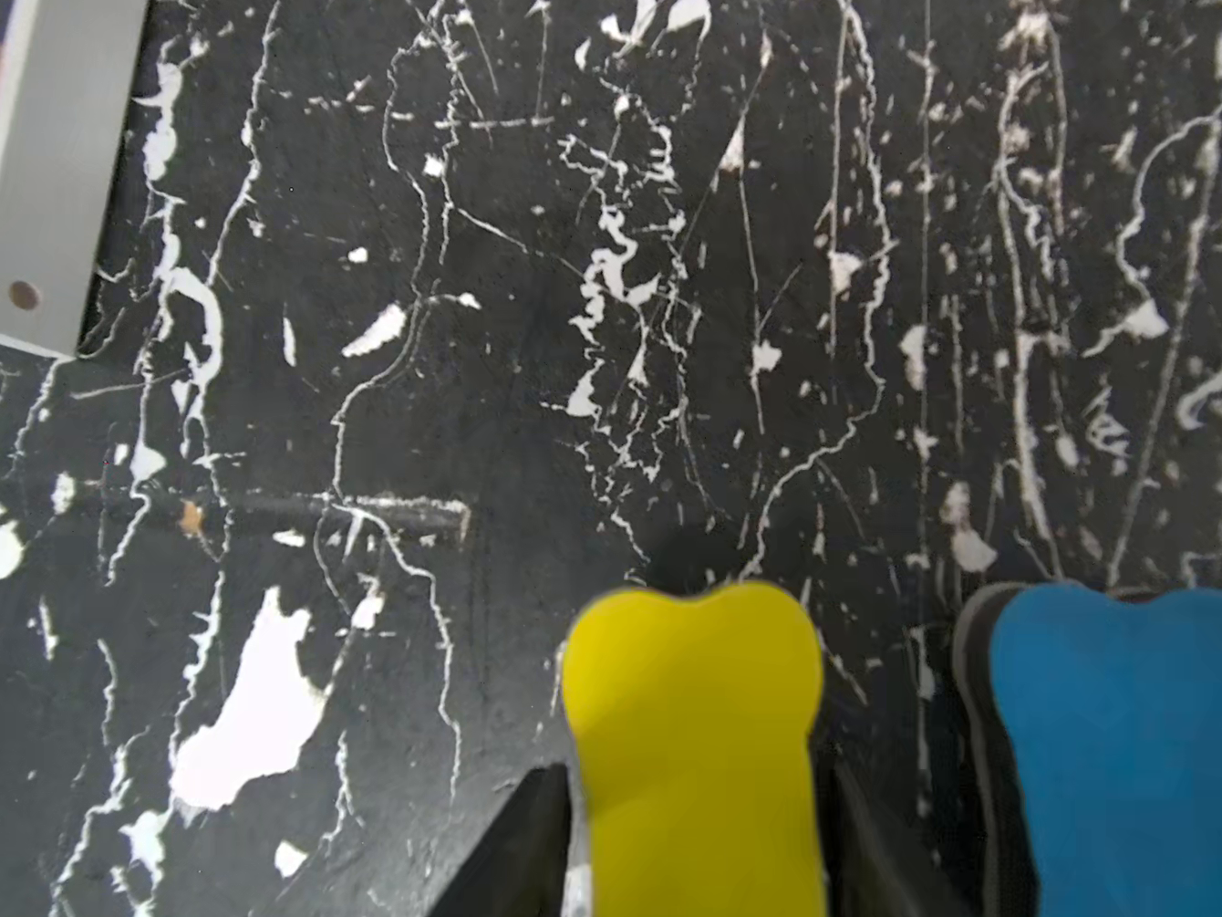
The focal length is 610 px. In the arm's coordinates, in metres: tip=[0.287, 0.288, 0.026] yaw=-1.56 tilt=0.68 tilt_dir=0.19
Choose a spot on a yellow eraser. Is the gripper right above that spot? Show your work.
Yellow eraser: pixel (694, 700)
Spot straight below the gripper: (703, 798)
Gap right in the image ~ 0.000 m
Gap up in the image ~ 0.015 m
Image right, in the arm's axes = (cos(yaw), sin(yaw)) = (cos(-1.56), sin(-1.56)) = (0.011, -1.000)
Image up, in the arm's axes = (-sin(yaw), cos(yaw)) = (1.000, 0.011)
Move = gap right * image right + gap up * image up = 0.000 * (0.011, -1.000) + 0.015 * (1.000, 0.011) = (0.015, 0.000) m
Goal = tip + move = (0.287, 0.288) + (0.015, 0.000) = (0.302, 0.288) m
Length of the move = sqrt(0.015**2 + 0.000**2) = 0.015 m
Lined up (within 0.02 m)? 0.015 < 0.02, so yes
